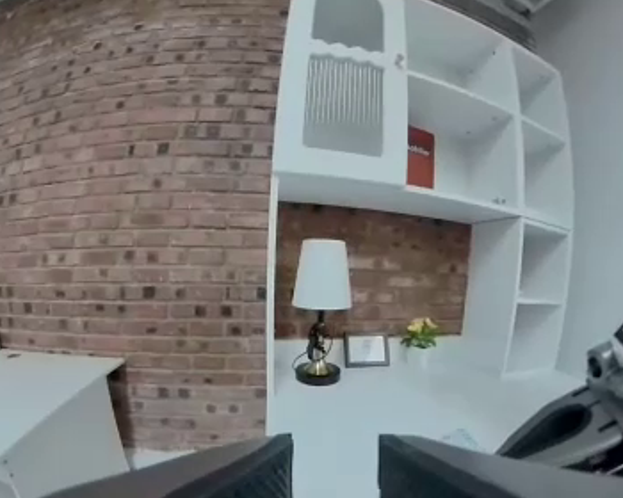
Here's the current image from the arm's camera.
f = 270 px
Next, the distance between pixel (356,109) and pixel (394,232). (Unit: mm) Format: JSON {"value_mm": 477}
Guess how far pixel (186,481) is from the lens. (Unit: mm) Format: JSON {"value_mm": 53}
Calculate the distance from pixel (314,440) to pixel (186,481). (Unit: mm) Format: JSON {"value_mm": 467}
